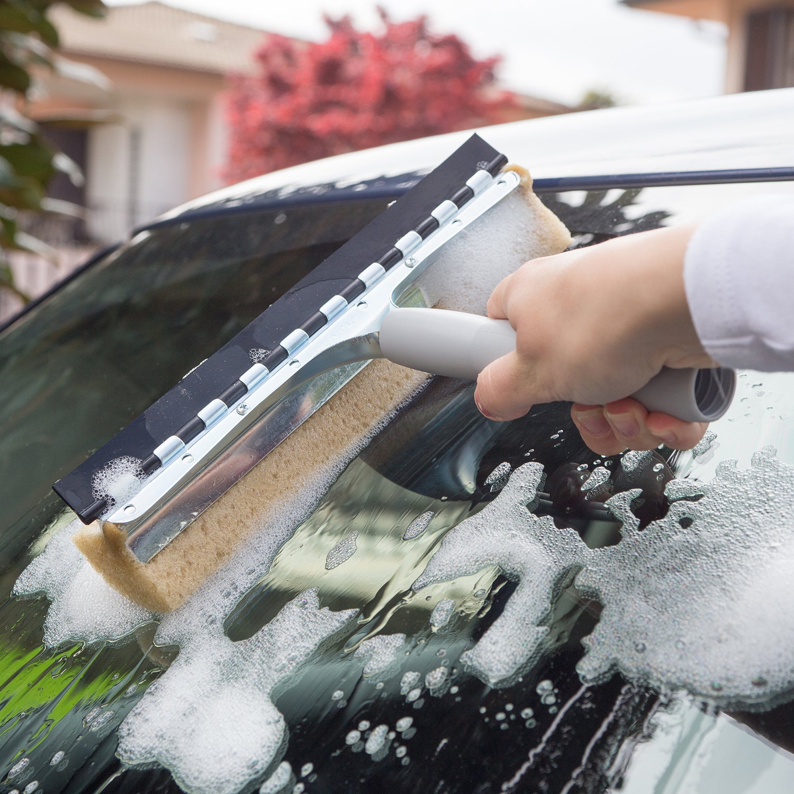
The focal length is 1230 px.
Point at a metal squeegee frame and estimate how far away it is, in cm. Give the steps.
Position in the image: (295, 373)
Opposite edges: (127, 535), (514, 173)
Span in pixels = sqrt((514 - 127)^2 + (535 - 173)^2) = 530 px
Real span: about 23.8 cm
Distance = focal length * real span / span in pixels = 1230 * 23.8 / 530 = 55.2 cm
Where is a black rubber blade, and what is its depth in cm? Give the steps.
Position in the image: (276, 322)
Opposite edges: (66, 500), (485, 144)
Span in pixels = sqrt((485 - 66)^2 + (500 - 144)^2) = 550 px
Real span: about 25.2 cm
Distance = focal length * real span / span in pixels = 1230 * 25.2 / 550 = 56.4 cm
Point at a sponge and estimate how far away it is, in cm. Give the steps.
Position in the image: (331, 421)
Opposite edges: (133, 599), (549, 210)
Span in pixels = sqrt((549 - 133)^2 + (599 - 210)^2) = 570 px
Real span: about 26.7 cm
Distance = focal length * real span / span in pixels = 1230 * 26.7 / 570 = 57.6 cm
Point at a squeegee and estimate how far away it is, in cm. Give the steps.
Position in the image: (325, 363)
Opposite edges: (78, 544), (554, 220)
Span in pixels = sqrt((554 - 78)^2 + (544 - 220)^2) = 576 px
Real span: about 25.8 cm
Distance = focal length * real span / span in pixels = 1230 * 25.8 / 576 = 55.1 cm
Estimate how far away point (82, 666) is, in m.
0.505
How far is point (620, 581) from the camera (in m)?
0.456
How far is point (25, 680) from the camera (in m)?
0.508
